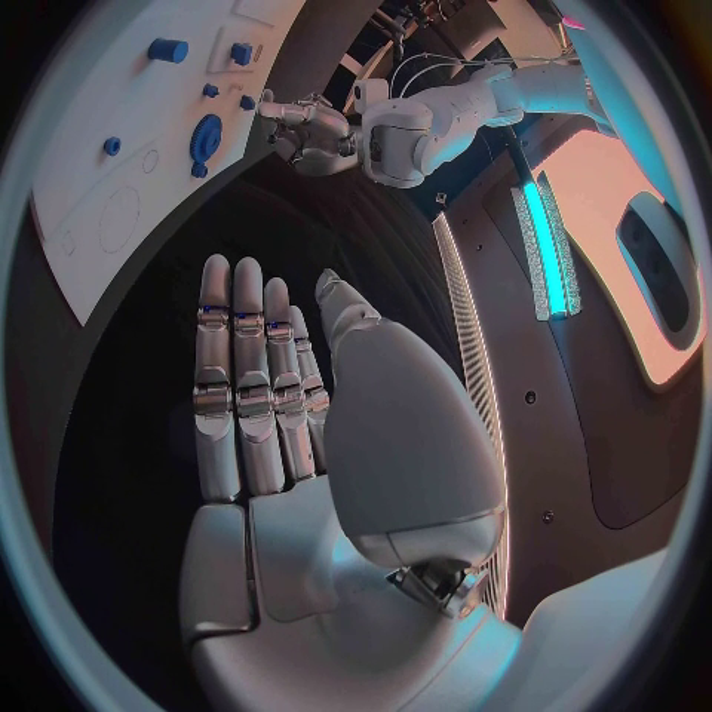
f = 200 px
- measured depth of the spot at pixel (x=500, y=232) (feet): 4.9
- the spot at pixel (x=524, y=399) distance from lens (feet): 3.3
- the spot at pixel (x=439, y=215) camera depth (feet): 8.3
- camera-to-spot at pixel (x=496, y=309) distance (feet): 4.6
